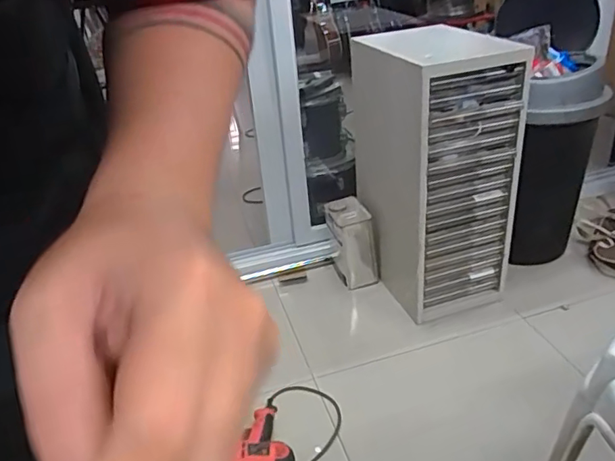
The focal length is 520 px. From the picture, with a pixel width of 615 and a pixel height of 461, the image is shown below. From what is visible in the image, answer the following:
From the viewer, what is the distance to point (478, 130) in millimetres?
1230

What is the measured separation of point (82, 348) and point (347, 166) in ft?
5.481

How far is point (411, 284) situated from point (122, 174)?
123.5cm

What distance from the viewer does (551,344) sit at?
4.355 ft

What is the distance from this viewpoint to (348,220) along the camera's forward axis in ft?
4.988

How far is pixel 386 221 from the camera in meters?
1.478

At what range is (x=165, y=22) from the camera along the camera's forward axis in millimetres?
329

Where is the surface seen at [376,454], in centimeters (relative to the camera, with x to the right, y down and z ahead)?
(17.5, 56.6, 132.0)

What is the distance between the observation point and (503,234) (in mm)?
1397

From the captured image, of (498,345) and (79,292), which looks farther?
(498,345)

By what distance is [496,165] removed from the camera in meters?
1.282

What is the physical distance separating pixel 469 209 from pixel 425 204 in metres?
0.146

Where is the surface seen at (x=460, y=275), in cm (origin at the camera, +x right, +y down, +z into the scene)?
(41.9, 12.3, 143.0)

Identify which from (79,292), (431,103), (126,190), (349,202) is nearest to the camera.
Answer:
(79,292)

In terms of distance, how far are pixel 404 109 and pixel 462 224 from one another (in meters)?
0.337

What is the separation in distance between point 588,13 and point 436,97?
2.029ft

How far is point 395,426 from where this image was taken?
4.419 ft

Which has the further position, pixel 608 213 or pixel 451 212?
pixel 608 213

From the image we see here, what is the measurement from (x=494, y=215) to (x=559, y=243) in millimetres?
491

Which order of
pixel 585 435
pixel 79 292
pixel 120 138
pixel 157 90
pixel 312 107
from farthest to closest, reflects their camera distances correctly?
pixel 312 107 → pixel 585 435 → pixel 157 90 → pixel 120 138 → pixel 79 292

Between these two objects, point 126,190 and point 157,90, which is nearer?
point 126,190

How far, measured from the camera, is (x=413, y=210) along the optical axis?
132.1cm

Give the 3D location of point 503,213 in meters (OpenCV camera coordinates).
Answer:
(0.518, -0.044, 1.379)
